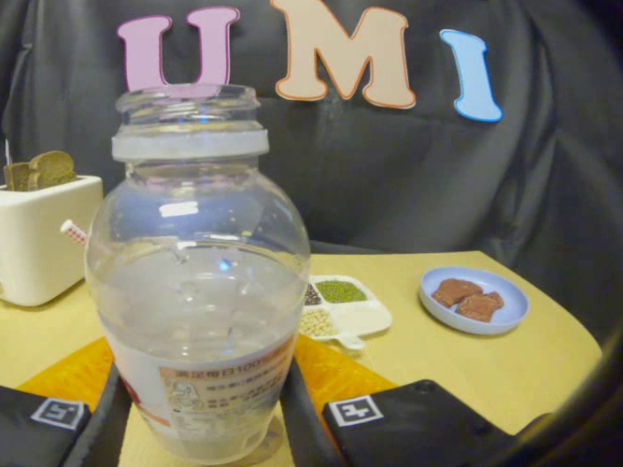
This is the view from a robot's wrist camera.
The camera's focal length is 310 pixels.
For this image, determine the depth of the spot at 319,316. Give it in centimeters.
Looks like 32.5 centimeters.
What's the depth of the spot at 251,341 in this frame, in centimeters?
Somewhere near 7.7 centimeters.
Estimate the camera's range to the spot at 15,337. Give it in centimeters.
Roughly 19.7 centimeters from the viewpoint.
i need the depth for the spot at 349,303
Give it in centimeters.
Looks like 35.6 centimeters.
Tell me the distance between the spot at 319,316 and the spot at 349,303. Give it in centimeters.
approx 4.8 centimeters
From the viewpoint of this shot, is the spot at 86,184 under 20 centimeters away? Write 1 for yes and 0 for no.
0
